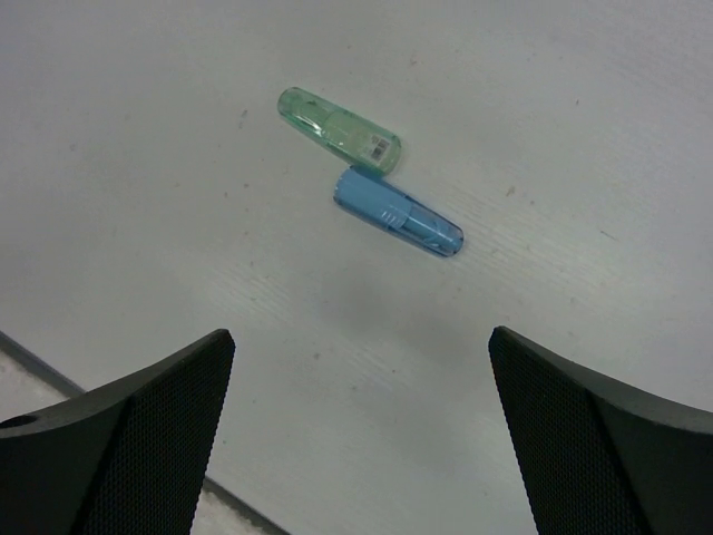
The distance separating the blue-capped bottle at x=362, y=194 from the fingertips is 13.3 cm.
